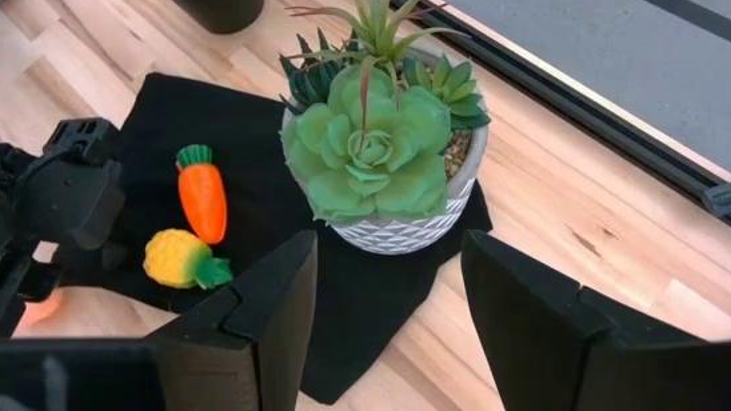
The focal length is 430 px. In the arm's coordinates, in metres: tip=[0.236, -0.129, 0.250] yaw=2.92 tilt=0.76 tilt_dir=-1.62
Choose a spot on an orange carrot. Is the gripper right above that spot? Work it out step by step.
Orange carrot: at (203, 198)
Going straight down, the gripper lands at: (423, 320)
Gap right in the image: about -0.186 m
Gap up in the image: about 0.103 m
Image right, in the arm's axes = (cos(yaw), sin(yaw)) = (cos(2.92), sin(2.92)) = (-0.976, 0.220)
Image up, in the arm's axes = (-sin(yaw), cos(yaw)) = (-0.220, -0.976)
Move = gap right * image right + gap up * image up = -0.186 * (-0.976, 0.220) + 0.103 * (-0.220, -0.976) = (0.159, -0.141) m
Target = tip + move = (0.236, -0.129) + (0.159, -0.141) = (0.395, -0.270) m
Distance to move = sqrt(0.159^2 + (-0.141)^2) = 0.213 m
Lined up (within 0.02 m)? 0.213 >= 0.02, so no
